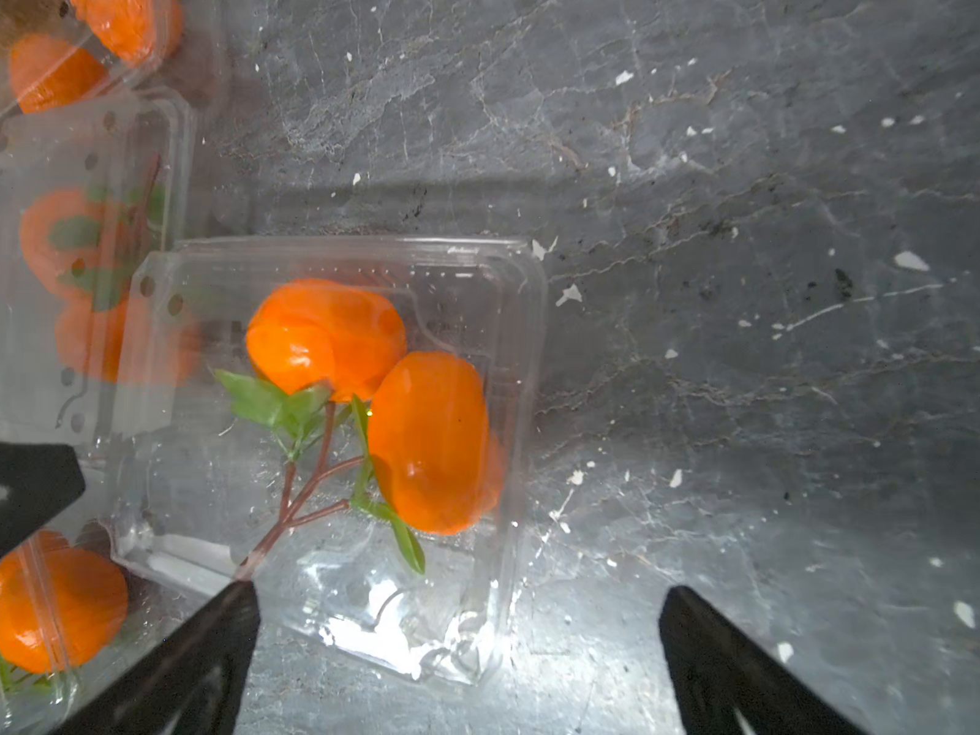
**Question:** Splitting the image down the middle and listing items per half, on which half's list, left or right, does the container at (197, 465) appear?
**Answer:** left

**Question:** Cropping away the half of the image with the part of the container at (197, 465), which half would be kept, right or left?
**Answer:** right

